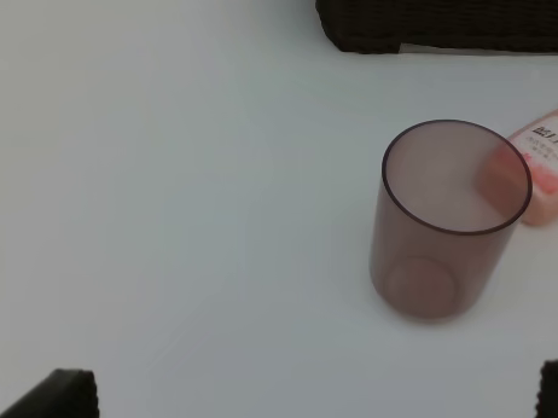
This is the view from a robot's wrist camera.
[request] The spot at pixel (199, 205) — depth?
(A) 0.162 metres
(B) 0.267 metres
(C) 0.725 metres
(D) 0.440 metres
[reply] D
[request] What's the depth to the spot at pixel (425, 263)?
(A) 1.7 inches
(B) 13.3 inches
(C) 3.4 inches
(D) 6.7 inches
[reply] B
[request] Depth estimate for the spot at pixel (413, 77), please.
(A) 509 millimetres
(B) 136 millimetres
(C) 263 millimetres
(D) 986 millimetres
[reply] A
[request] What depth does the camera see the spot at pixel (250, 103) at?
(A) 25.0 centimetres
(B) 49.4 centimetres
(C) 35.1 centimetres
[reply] B
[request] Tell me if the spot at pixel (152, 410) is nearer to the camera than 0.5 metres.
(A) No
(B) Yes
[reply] B
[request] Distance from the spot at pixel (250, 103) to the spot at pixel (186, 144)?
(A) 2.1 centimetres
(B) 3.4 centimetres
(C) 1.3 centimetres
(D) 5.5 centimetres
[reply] D
